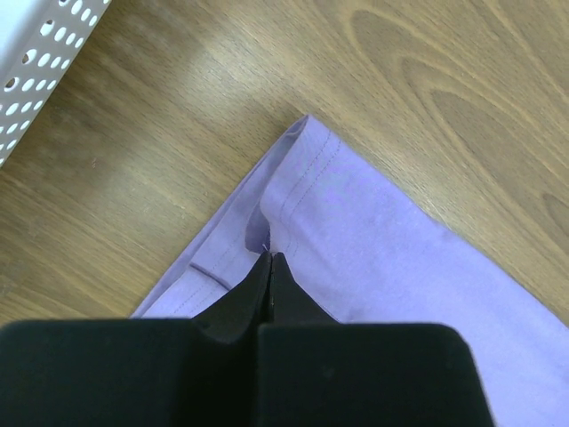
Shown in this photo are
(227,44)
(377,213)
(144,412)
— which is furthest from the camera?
(377,213)

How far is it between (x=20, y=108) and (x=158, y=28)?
71 mm

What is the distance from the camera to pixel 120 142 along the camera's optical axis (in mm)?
177

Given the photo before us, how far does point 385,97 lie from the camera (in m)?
0.182

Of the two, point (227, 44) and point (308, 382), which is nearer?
point (308, 382)

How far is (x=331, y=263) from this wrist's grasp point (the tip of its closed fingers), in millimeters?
60

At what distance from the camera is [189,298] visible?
0.198 m

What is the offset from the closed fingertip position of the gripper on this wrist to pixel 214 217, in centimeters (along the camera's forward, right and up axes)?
(4.2, -3.3, 1.9)

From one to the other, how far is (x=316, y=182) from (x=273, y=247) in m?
0.043

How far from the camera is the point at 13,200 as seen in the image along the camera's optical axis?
179mm

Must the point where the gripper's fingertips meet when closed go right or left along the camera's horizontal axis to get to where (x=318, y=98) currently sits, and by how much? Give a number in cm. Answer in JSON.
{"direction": "right", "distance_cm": 2.3}

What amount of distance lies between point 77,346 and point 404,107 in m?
0.187

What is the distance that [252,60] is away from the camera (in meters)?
0.172

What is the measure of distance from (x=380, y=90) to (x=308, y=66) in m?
0.040

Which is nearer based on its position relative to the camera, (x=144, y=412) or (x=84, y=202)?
(x=144, y=412)

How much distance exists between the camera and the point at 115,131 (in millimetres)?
175

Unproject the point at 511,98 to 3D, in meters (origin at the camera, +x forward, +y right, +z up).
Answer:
(0.188, 0.123, 0.065)

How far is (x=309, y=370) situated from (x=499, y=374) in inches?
10.49

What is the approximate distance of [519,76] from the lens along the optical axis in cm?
18.5

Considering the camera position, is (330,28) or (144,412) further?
(330,28)

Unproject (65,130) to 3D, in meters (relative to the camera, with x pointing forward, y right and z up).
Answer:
(0.173, -0.111, 0.044)

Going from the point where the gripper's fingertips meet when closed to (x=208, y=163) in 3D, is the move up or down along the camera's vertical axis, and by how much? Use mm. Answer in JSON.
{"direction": "up", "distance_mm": 47}

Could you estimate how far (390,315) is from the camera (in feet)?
0.699

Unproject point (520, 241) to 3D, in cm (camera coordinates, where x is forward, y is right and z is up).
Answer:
(21.2, 14.4, -1.5)

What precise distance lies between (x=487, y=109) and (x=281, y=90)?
0.113 m

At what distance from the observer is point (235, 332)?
6.9 centimetres

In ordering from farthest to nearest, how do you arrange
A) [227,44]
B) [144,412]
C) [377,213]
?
[377,213]
[227,44]
[144,412]
